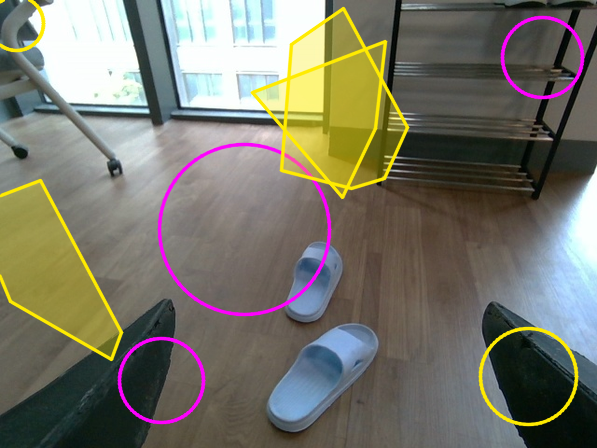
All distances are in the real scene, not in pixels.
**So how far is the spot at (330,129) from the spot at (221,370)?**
99.2 centimeters

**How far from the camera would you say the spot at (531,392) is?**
8.0 centimeters

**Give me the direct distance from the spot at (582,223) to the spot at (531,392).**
125.3 centimeters

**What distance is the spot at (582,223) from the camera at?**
106.6 centimeters

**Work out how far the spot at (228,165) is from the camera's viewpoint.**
143.5 centimeters

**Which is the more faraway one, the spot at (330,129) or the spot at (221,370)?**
the spot at (330,129)

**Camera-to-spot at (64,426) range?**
5.9 centimeters

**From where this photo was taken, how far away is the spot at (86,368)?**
7.1 centimeters

